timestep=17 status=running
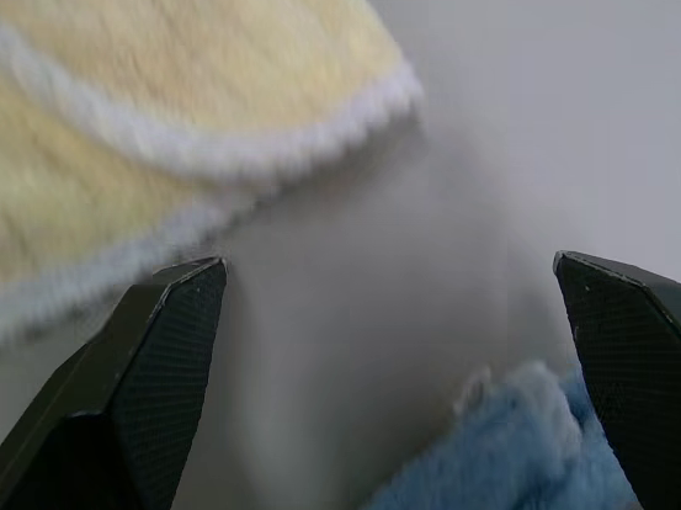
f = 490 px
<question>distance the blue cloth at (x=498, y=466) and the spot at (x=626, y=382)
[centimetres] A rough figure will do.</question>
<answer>3 cm</answer>
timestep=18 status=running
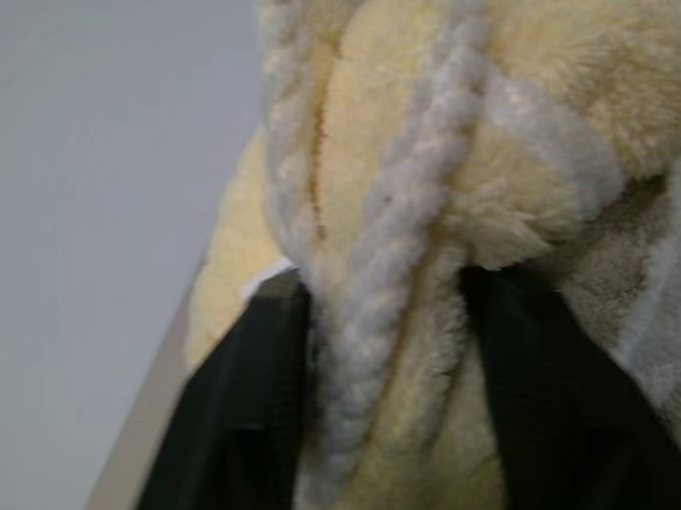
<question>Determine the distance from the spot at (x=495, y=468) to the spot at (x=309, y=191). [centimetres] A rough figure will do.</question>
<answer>6 cm</answer>
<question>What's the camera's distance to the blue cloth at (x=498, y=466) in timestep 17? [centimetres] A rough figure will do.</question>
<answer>9 cm</answer>
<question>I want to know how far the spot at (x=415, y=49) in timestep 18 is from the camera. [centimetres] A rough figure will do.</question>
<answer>8 cm</answer>
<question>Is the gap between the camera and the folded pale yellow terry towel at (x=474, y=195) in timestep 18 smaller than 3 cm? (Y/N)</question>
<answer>N</answer>
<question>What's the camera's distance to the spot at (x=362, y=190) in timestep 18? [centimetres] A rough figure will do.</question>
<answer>8 cm</answer>
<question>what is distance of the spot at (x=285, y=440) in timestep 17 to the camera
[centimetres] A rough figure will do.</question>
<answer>10 cm</answer>
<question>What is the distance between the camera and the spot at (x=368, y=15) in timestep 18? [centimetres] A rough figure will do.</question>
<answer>9 cm</answer>
